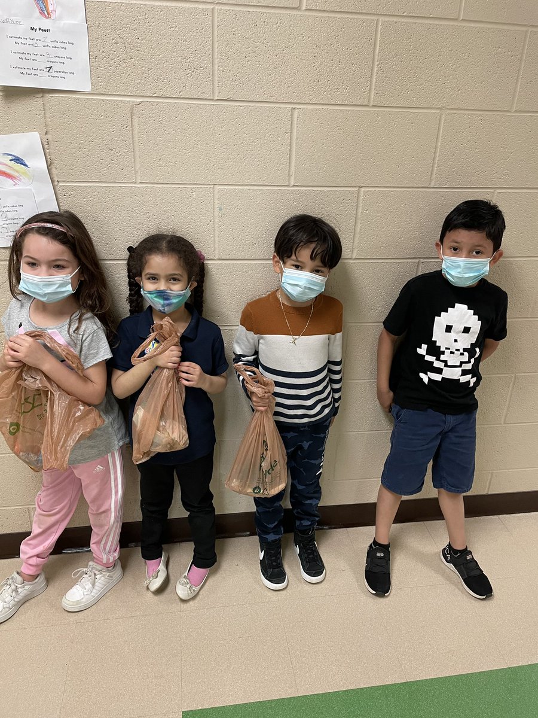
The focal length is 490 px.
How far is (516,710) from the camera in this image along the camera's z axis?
4.91 ft

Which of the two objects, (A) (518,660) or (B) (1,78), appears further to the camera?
(A) (518,660)

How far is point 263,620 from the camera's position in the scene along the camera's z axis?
176cm

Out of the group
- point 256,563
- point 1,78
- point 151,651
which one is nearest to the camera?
point 1,78

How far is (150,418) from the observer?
1.55m

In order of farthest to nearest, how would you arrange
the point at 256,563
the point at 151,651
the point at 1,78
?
the point at 256,563
the point at 151,651
the point at 1,78

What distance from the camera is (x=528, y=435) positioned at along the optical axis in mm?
2154

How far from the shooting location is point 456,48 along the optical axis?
60.4 inches

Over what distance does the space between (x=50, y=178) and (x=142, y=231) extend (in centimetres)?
31

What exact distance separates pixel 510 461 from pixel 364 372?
2.81 feet

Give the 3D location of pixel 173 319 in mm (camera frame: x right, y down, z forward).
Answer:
(-312, -129, 1604)

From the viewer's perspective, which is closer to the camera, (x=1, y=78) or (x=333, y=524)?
(x=1, y=78)

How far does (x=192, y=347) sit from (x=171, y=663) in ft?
3.38

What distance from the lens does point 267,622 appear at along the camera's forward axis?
175 centimetres

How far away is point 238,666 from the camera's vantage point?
160cm

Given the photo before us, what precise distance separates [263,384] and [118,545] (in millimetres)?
850

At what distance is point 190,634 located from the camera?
66.9 inches

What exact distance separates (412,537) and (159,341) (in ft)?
4.65

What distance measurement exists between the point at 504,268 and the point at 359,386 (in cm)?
69

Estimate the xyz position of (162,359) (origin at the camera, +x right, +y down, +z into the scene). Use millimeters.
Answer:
(-326, 3, 1514)

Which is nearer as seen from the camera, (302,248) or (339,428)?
(302,248)

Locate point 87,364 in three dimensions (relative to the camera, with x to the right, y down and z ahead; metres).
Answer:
(-0.57, 0.02, 1.54)

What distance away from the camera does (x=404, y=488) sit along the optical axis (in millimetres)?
1871
